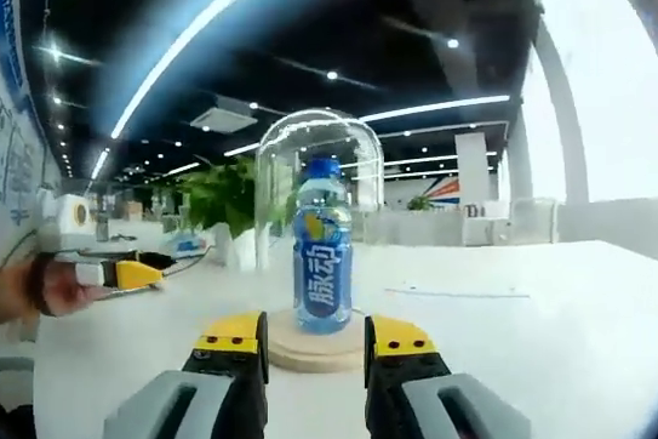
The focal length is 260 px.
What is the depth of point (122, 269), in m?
0.19
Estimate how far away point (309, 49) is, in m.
2.83
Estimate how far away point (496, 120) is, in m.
4.28
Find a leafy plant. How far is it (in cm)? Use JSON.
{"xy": [222, 191], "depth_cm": 61.8}
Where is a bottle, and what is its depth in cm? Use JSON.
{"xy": [324, 220], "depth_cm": 27.5}
